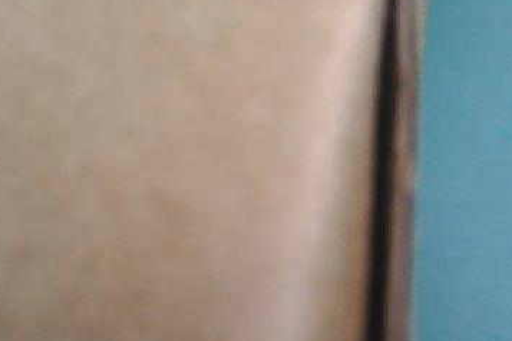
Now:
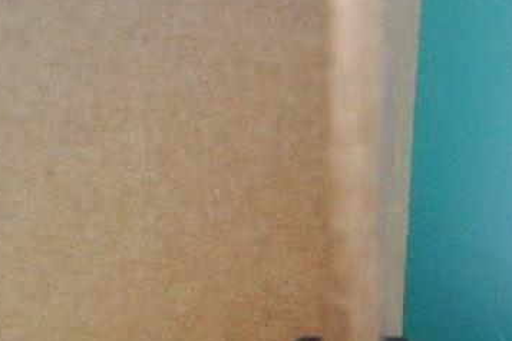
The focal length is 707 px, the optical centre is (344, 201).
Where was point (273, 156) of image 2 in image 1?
out of view
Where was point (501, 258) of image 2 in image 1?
out of view
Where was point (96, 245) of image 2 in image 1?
out of view
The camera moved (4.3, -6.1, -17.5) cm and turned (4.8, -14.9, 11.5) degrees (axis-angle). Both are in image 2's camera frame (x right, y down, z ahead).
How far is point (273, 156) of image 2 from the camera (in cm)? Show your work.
Match in image 1: out of view, so can't triangulate
Estimated depth ≈ 16.7 cm
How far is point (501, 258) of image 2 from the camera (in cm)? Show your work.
Match in image 1: out of view, so can't triangulate
Estimated depth ≈ 41.1 cm
